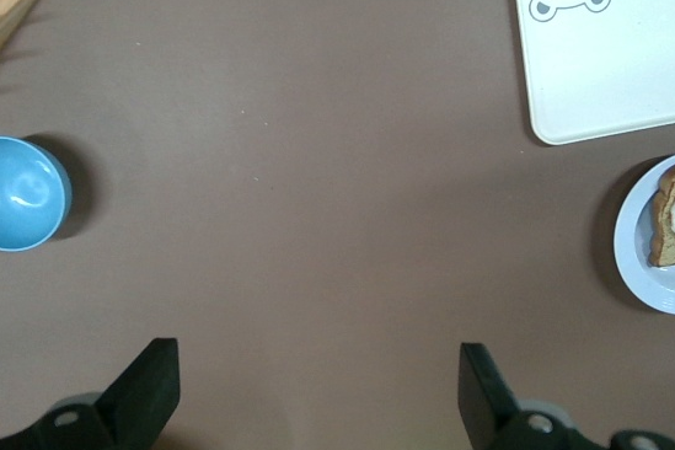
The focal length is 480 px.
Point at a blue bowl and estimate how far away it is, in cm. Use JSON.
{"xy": [11, 188], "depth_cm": 58.1}
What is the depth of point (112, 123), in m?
0.590
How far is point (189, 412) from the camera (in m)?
0.654
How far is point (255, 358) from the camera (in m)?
0.645
